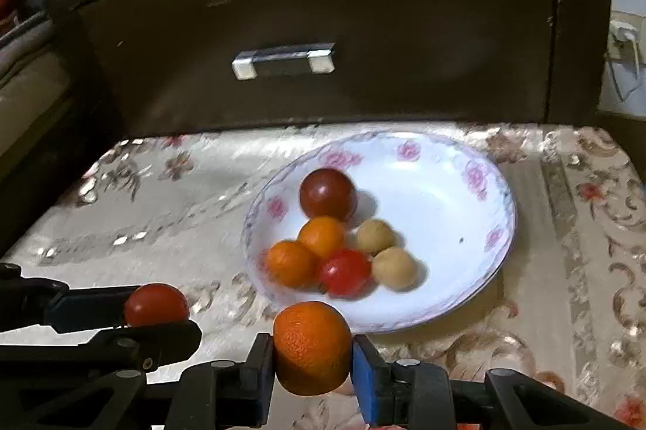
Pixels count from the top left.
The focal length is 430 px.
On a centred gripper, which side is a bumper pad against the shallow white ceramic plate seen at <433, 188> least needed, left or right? left
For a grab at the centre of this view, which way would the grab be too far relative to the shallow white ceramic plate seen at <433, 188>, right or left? left
